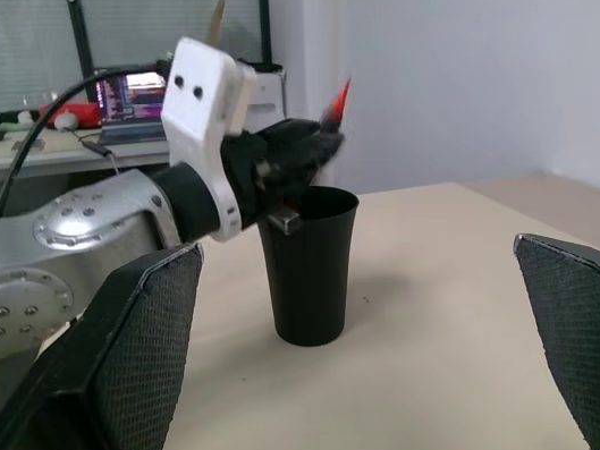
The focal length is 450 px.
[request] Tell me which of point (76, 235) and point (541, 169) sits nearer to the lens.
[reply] point (76, 235)
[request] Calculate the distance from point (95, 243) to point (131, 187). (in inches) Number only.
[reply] 1.5
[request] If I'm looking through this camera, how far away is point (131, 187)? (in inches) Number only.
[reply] 9.3
